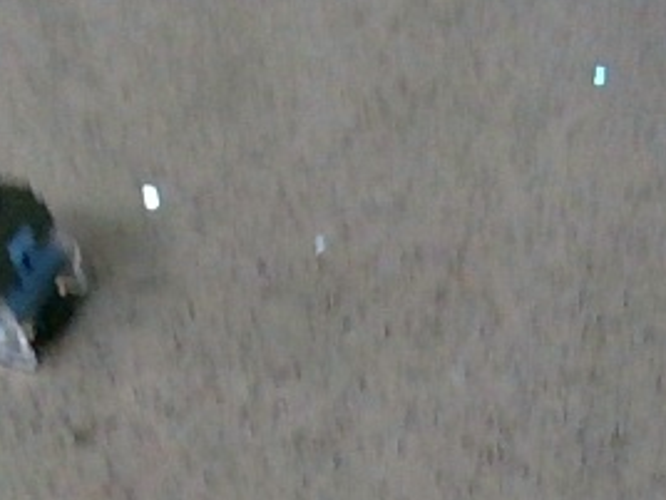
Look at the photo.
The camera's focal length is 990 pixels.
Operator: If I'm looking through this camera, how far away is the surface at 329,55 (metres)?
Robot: 0.324m.
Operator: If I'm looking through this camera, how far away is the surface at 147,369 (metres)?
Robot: 0.242m.
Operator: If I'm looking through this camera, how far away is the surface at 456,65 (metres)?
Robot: 0.310m.
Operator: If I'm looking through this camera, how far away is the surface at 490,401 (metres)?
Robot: 0.222m.
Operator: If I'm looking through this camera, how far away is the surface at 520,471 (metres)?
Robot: 0.209m.
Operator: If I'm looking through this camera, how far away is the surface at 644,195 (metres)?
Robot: 0.261m.
